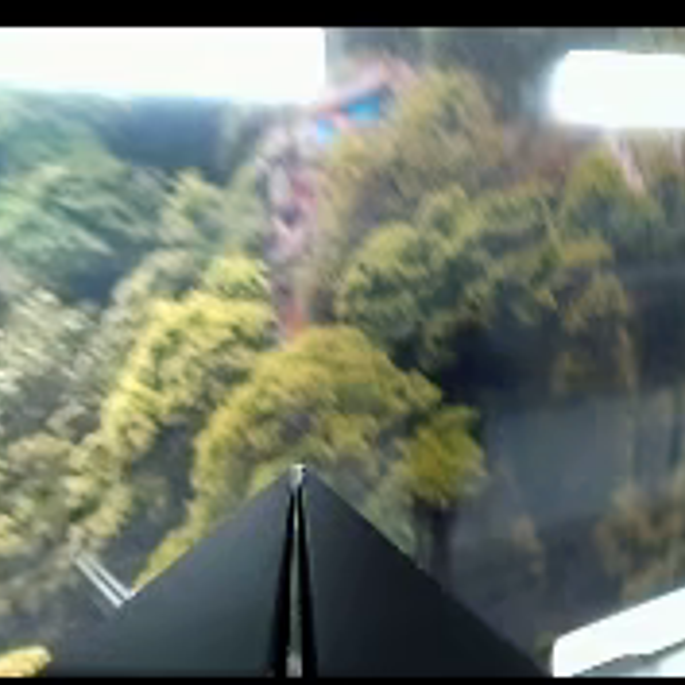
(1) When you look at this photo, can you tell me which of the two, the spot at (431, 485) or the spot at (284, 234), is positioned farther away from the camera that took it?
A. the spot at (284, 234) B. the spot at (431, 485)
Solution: B.
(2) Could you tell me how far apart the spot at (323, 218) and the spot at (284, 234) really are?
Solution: 0.019 metres.
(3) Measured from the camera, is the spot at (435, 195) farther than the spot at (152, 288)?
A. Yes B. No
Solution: A.
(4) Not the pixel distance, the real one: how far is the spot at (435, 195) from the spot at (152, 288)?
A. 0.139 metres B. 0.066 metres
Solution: A.
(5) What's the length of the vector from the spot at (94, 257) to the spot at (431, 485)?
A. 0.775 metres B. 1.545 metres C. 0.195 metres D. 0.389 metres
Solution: C.
